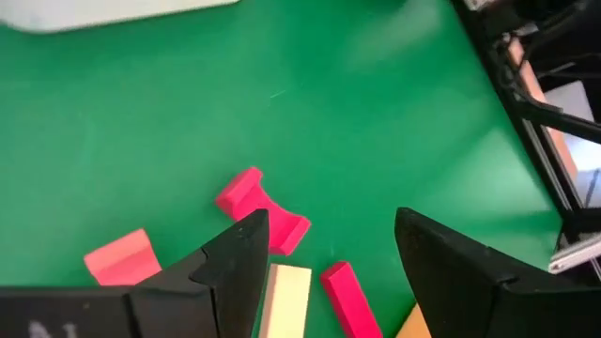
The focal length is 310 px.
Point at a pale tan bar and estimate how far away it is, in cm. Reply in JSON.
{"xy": [285, 299], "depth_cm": 22.0}
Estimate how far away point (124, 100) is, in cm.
19.3
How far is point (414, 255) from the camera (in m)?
0.090
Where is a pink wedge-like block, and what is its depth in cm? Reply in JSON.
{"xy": [118, 257], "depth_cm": 15.9}
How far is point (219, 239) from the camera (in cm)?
7.9
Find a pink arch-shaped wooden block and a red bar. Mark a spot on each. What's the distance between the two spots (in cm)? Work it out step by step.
Pink arch-shaped wooden block: at (278, 223), depth ≈ 22.3 cm
Red bar: at (349, 299), depth ≈ 24.6 cm
Difference across the image ≈ 8.6 cm
Depth difference = 24.6 - 22.3 = 2.3 cm
Straight-line distance = √(difference across the image² + depth difference²) = √(8.6² + 2.3²) = 8.9 cm
